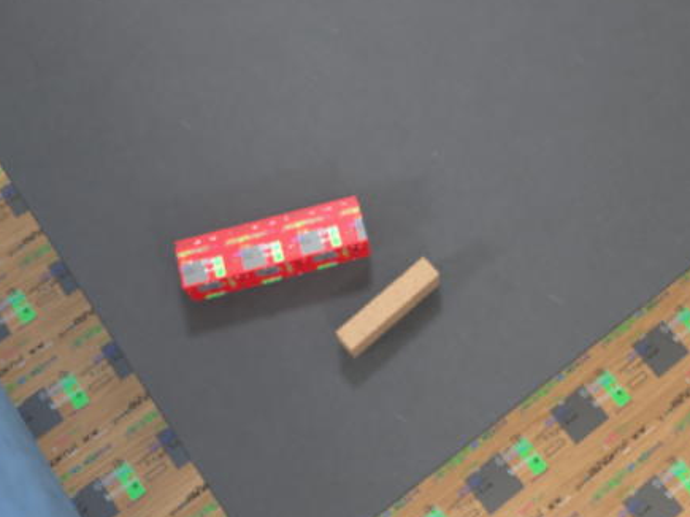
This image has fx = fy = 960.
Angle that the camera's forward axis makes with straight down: 17°
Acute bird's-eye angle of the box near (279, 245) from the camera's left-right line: 14°
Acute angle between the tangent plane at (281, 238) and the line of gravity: 90°
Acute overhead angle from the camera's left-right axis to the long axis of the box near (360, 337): 40°
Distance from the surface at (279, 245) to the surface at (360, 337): 143 millimetres
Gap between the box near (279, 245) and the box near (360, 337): 56 millimetres
